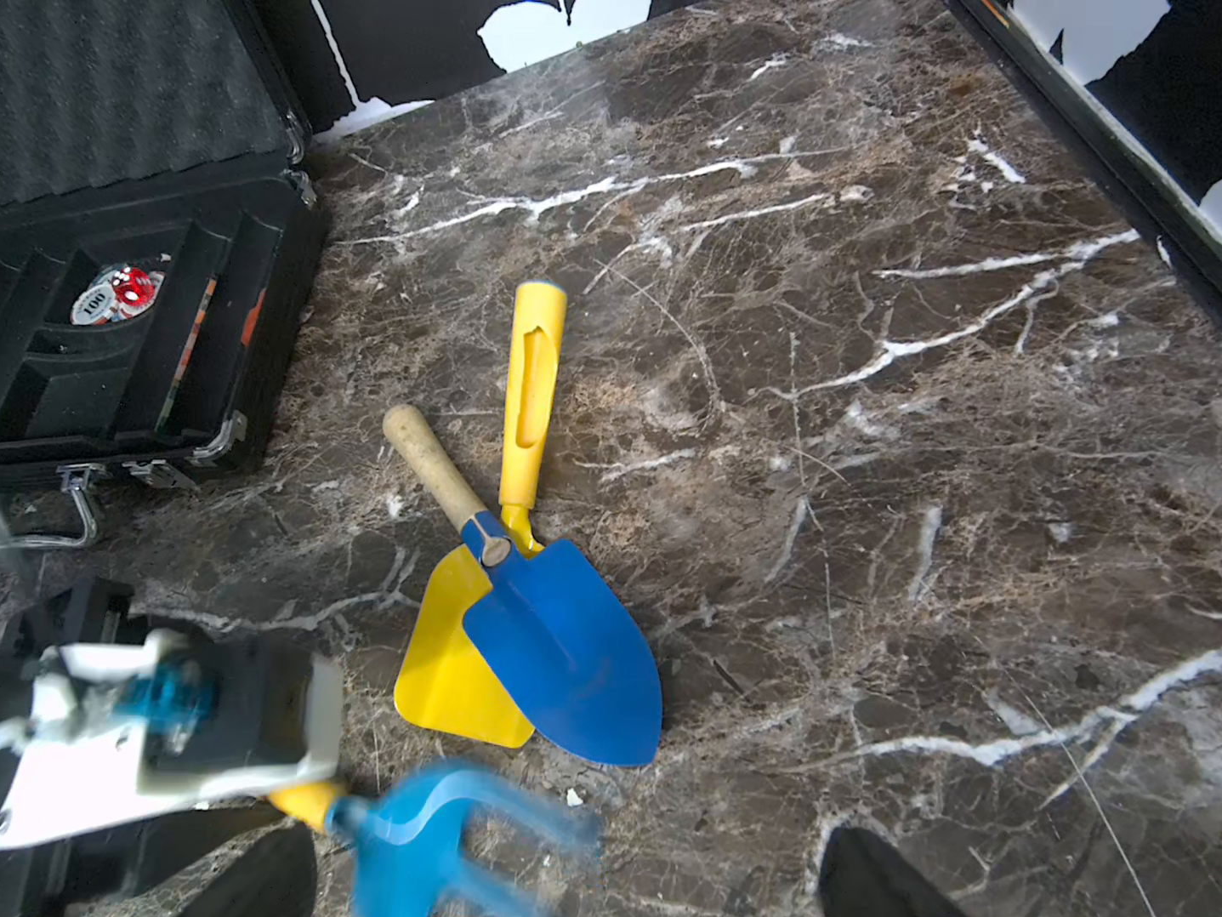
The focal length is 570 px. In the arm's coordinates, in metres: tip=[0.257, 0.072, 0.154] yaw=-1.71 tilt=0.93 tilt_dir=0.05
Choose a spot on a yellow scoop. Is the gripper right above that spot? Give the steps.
Yellow scoop: pixel (452, 696)
Where the gripper would land: (655, 831)
Gap right in the image ≈ -0.086 m
Gap up in the image ≈ 0.051 m
Image right, in the arm's axes = (cos(yaw), sin(yaw)) = (cos(-1.71), sin(-1.71)) = (-0.139, -0.990)
Image up, in the arm's axes = (-sin(yaw), cos(yaw)) = (0.990, -0.139)
Move = gap right × image right + gap up × image up = -0.086 × (-0.139, -0.990) + 0.051 × (0.990, -0.139) = (0.062, 0.078) m
New position = tip + move = (0.257, 0.072) + (0.062, 0.078) = (0.319, 0.150) m
Length of the move = √(0.062² + 0.078²) = 0.100 m
Lined up (within 0.02 m)? 0.100 ≥ 0.02, so no
